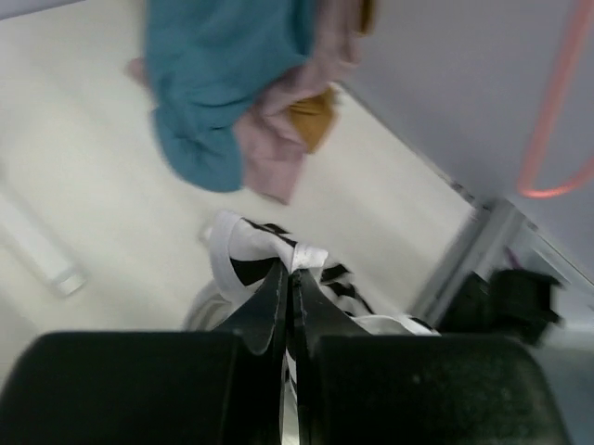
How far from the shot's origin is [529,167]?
2.100 feet

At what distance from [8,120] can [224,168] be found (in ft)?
0.893

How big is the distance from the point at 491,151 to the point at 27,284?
2.405 ft

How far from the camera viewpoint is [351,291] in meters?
0.483

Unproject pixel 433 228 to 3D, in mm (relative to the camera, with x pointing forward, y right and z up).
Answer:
(609, 228, -4)

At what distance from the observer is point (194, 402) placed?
0.031m

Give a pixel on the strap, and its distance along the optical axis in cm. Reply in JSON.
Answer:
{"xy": [311, 255], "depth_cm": 14.2}

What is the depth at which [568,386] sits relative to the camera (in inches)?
21.55

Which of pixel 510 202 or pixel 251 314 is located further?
pixel 510 202

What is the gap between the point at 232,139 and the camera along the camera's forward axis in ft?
1.723

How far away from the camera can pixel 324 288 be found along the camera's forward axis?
47.1 cm

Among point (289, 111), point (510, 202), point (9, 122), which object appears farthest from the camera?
point (510, 202)

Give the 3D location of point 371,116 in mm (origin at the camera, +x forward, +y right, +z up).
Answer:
(689, 140, 209)

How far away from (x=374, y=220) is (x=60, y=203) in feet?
1.409

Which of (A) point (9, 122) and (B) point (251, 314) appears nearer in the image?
(B) point (251, 314)

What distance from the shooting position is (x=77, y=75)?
0.515 m

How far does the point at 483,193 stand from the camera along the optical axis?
71.7 centimetres

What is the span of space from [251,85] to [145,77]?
0.584ft
